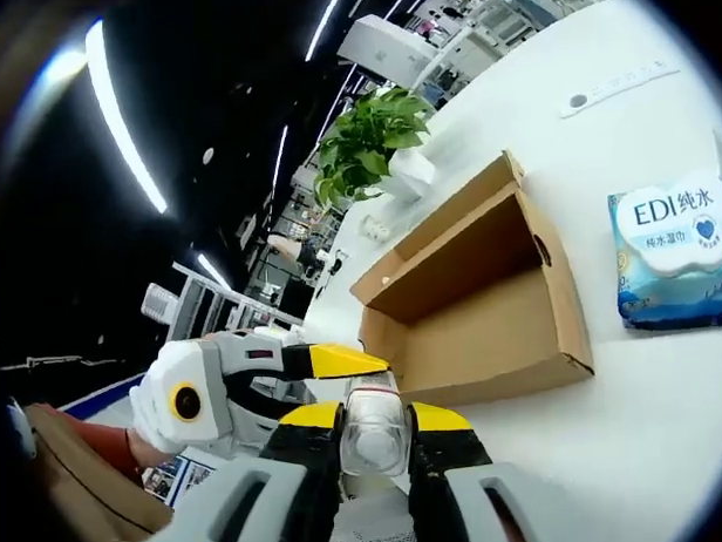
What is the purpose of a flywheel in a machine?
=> A flywheel stores rotational energy and helps to smooth out variations in the speed of a machine.
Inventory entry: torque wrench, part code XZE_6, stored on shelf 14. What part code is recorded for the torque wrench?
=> The part code recorded for the torque wrench is XZE_6.
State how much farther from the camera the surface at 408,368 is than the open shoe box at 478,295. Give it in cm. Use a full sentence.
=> Along the optical axis, the surface at 408,368 is offset behind the open shoe box at 478,295 by 6.5 cm.
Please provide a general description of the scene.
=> The photograph shows a tilted view of an indoor workspace with a white table, on which there are an open cardboard box, a blue and white packet and a leafy green plant in a white pot. Yellow-tipped black gripper fingers are visible in the foreground around a small clear-looking object. The background contains a dark ceiling with bright linear lights and assorted equipment.
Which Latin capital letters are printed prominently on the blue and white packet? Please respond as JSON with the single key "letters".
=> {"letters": "EDI"}
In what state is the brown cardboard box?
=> Open and apparently empty
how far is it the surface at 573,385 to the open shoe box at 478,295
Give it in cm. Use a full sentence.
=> The distance from the surface at 573,385 to the open shoe box at 478,295 is 17.3 cm.
